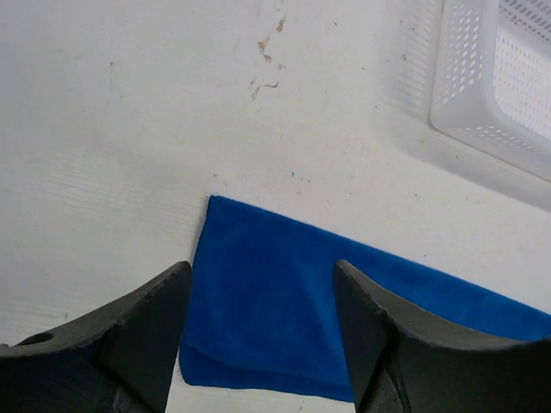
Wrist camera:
If the gripper moves 2 centimeters in the direction it points, is it still short of the dark blue towel at (x=263, y=327), or not? Answer in JSON.
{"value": true}

How far am I from the white perforated basket at (x=483, y=101), measured at the fingertips in centimetres? Answer in JSON.
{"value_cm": 28.0}

